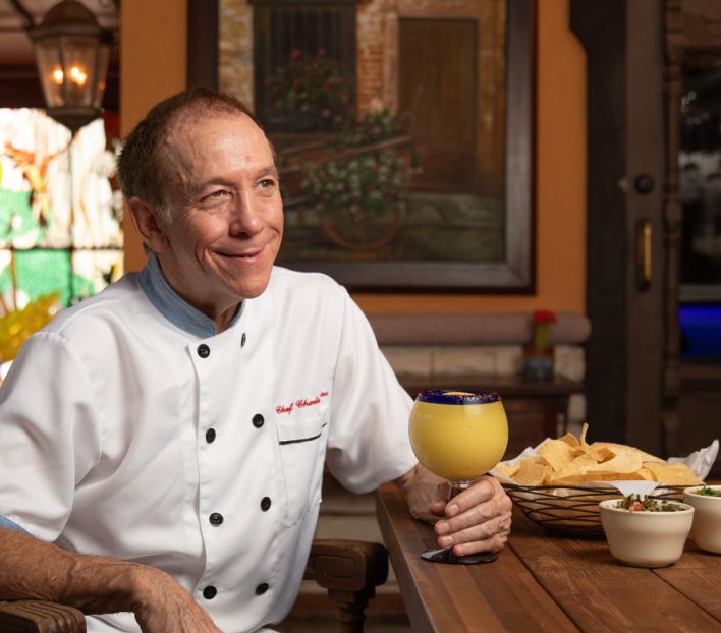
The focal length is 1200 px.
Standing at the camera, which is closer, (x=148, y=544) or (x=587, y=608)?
(x=587, y=608)

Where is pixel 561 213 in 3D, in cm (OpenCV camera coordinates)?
(70, -36, 424)

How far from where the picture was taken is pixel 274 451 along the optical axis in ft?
5.61

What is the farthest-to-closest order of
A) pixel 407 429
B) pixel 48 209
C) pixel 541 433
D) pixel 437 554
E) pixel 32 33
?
1. pixel 48 209
2. pixel 32 33
3. pixel 541 433
4. pixel 407 429
5. pixel 437 554

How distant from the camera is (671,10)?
4.24 m

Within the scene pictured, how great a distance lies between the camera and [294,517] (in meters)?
1.73

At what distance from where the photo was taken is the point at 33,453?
4.79ft

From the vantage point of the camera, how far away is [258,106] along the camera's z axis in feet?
13.5

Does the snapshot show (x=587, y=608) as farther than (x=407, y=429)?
No

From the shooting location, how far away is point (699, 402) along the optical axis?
14.3 feet

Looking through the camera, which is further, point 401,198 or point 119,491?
point 401,198

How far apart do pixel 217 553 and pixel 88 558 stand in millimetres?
264

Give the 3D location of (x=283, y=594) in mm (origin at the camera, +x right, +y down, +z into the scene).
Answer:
(-112, 405, 1732)

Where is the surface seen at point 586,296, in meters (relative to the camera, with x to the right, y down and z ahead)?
(0.79, -0.07, 4.25)

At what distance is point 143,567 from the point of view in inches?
53.2

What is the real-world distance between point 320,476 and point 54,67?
3388 millimetres

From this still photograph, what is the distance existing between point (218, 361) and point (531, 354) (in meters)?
2.57

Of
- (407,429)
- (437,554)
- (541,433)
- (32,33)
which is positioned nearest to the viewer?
(437,554)

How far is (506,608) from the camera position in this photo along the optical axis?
1.22 meters

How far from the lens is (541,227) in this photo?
13.9 ft

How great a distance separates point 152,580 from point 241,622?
34 cm

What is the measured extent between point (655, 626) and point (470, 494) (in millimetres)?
388

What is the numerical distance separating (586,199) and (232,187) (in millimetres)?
2796
